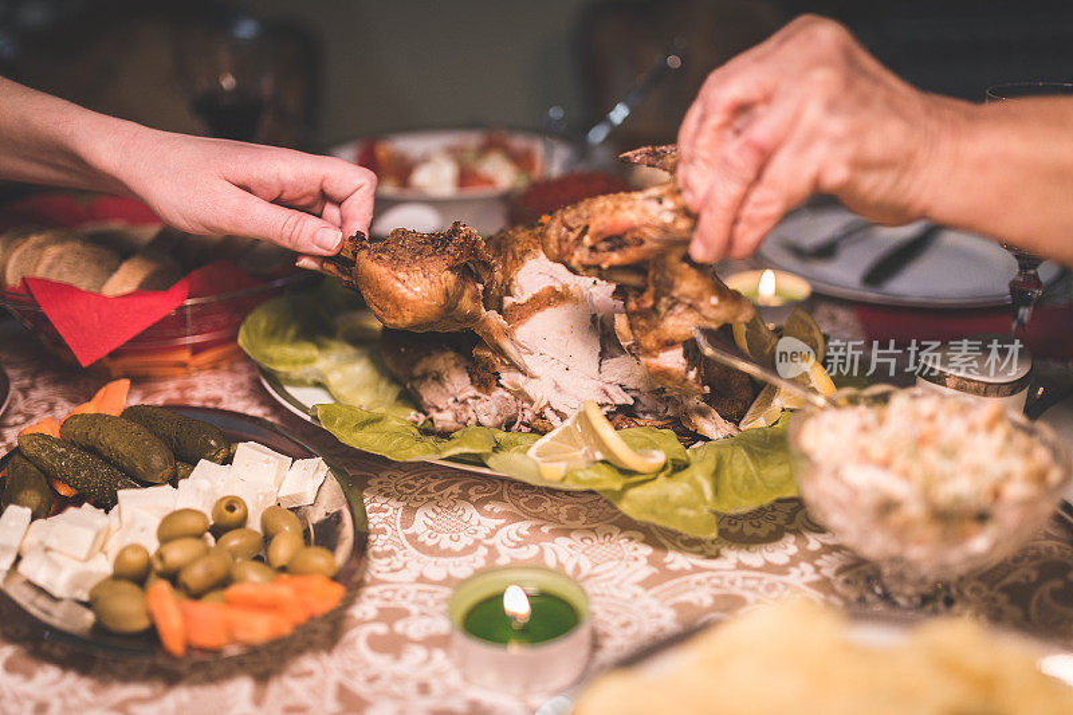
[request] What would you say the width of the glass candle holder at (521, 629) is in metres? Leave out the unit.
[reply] 0.073
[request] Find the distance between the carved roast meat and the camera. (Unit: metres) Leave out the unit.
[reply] 0.790
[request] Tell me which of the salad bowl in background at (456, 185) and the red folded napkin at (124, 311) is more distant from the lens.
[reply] salad bowl in background
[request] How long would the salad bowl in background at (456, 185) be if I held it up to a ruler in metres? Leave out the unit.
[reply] 0.235
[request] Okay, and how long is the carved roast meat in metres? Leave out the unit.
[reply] 0.272
